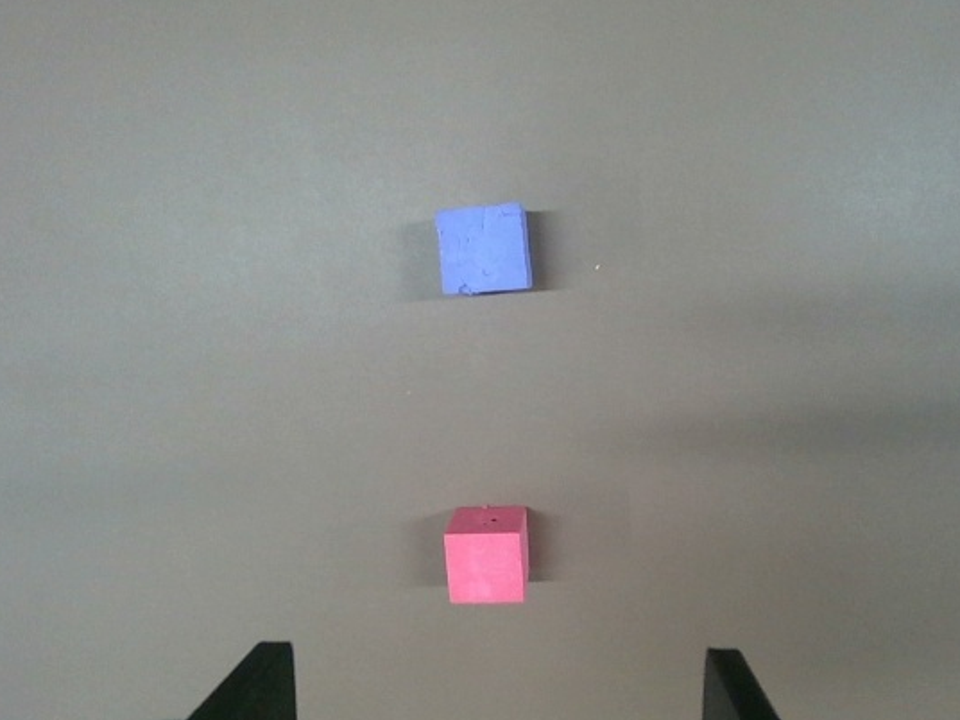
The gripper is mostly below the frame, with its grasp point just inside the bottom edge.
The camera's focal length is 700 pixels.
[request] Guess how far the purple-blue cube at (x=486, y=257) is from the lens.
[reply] 490 millimetres
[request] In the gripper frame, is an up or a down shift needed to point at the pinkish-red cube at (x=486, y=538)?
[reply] down
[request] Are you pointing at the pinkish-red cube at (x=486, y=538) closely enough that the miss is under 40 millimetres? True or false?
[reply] false
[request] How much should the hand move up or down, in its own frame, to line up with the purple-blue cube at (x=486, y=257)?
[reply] 152 millimetres up
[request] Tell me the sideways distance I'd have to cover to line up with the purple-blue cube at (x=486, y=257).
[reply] 32 millimetres to the left
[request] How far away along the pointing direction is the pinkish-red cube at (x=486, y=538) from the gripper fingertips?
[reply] 372 millimetres
